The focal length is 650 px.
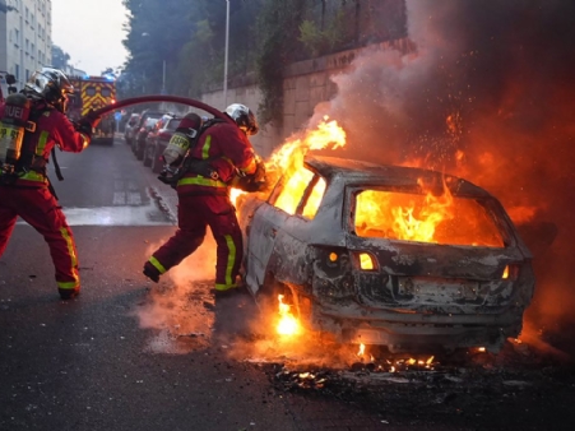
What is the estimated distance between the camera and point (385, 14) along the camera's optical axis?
538 inches

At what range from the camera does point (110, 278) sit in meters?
6.57

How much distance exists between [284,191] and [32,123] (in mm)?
2199

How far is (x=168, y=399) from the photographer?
12.5 ft

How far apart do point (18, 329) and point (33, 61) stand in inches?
2556

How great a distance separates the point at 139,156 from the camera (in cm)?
2316

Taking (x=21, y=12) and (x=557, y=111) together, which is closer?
(x=557, y=111)

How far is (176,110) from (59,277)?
4263 centimetres

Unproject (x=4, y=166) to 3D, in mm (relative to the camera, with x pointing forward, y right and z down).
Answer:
(5273, -2331, -404)

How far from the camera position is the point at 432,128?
7.54 meters

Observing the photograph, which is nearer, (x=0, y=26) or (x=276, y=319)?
(x=276, y=319)

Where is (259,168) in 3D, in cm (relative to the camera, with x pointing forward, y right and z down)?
(598, -26, -43)

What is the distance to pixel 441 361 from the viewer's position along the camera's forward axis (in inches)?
186

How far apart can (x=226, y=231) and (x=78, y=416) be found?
2.60 metres

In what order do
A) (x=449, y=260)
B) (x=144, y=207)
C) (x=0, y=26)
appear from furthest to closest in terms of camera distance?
1. (x=0, y=26)
2. (x=144, y=207)
3. (x=449, y=260)

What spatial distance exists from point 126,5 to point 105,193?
48.6 meters

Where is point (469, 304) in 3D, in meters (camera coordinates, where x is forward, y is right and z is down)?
(4.28, 1.20, 0.58)

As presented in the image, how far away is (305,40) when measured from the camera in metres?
17.2

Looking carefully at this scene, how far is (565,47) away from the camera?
21.7 feet

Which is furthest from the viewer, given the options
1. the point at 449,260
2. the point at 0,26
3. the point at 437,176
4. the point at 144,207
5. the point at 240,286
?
the point at 0,26

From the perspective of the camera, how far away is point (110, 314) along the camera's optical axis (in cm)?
540

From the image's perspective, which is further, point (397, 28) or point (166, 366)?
point (397, 28)

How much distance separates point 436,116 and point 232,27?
25.2 m
